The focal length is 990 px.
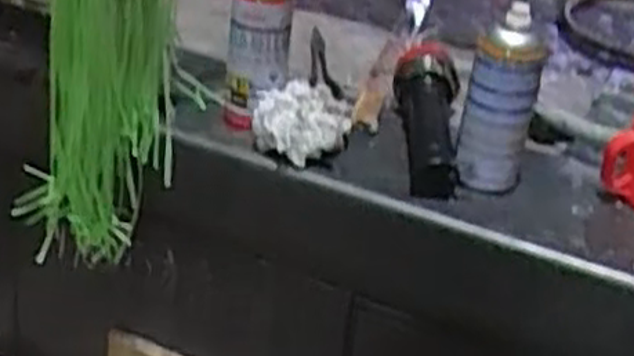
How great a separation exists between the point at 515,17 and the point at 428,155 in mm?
145

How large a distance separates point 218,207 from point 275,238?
68 millimetres

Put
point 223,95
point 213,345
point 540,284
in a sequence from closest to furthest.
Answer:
point 540,284, point 223,95, point 213,345

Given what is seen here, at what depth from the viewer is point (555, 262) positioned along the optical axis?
0.901 meters

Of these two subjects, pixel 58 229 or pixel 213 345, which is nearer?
pixel 58 229

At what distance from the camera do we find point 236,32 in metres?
0.978

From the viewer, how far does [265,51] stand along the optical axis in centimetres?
100.0

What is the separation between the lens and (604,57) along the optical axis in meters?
1.304

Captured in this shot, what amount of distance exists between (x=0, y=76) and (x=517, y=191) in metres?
0.605

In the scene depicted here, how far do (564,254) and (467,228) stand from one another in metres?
0.086

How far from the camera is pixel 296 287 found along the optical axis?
1079mm

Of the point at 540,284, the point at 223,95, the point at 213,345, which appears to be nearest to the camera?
the point at 540,284

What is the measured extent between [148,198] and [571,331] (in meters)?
0.458

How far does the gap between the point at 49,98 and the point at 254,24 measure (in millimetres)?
261

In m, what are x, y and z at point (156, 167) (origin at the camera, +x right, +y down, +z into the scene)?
(-0.172, -0.011, 1.058)

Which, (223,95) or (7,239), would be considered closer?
(223,95)

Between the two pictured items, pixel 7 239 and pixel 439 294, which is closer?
pixel 439 294

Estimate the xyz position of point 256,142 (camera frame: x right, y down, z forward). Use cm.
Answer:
(-6.1, -3.5, 99.9)

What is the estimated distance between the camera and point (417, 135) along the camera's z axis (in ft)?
3.381

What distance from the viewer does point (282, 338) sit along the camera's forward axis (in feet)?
3.745

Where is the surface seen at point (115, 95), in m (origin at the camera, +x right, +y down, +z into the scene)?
(-0.218, -0.089, 1.061)

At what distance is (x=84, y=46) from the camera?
110.2 cm

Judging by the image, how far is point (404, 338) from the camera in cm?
104.4
